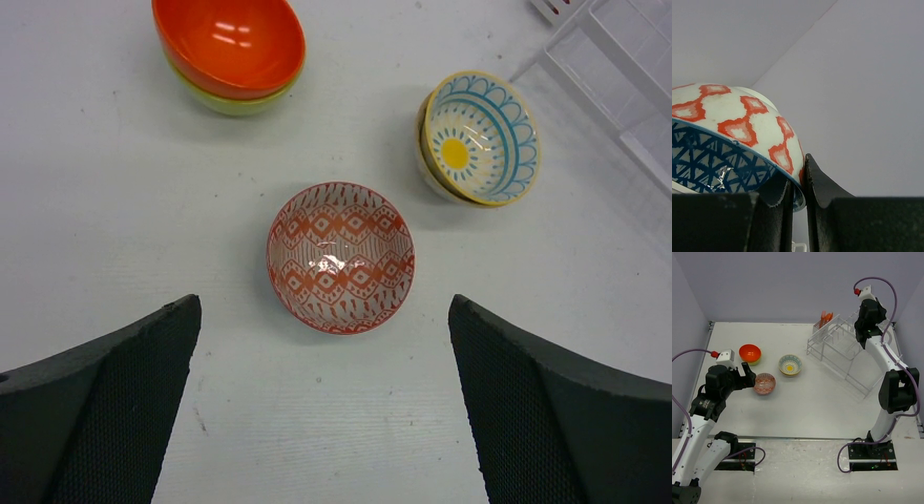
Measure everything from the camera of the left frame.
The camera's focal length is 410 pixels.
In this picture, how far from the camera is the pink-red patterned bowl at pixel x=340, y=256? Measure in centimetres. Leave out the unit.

35.7

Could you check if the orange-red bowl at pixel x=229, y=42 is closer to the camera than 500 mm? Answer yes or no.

yes

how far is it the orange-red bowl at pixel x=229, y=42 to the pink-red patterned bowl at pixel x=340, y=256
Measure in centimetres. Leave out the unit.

20.2

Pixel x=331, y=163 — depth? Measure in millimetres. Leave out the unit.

382

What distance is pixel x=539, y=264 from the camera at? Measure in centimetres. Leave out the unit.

42.1

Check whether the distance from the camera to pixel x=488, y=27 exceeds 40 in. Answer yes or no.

no

